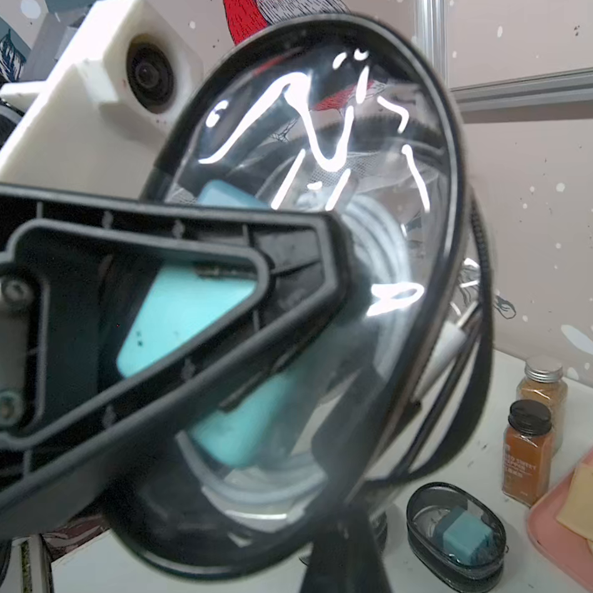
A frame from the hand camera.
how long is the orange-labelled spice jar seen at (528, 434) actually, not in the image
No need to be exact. 0.11 m
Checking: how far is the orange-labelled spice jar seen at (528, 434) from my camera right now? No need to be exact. 0.45 m
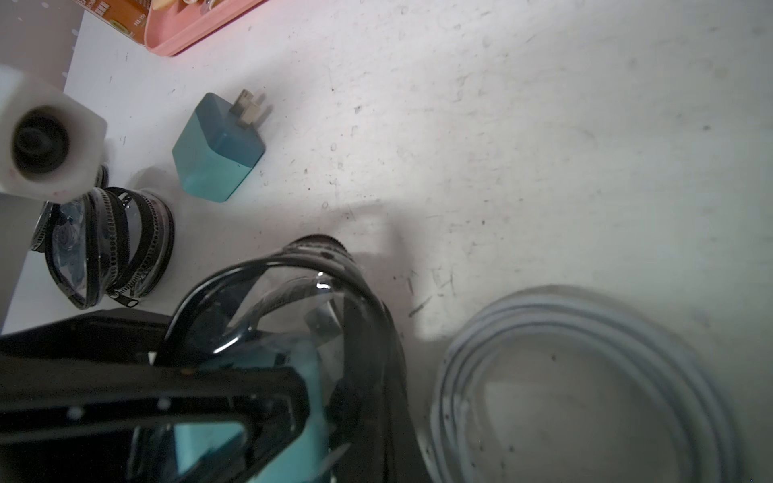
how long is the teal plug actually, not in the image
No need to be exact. 0.07 m
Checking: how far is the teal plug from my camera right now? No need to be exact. 0.15 m
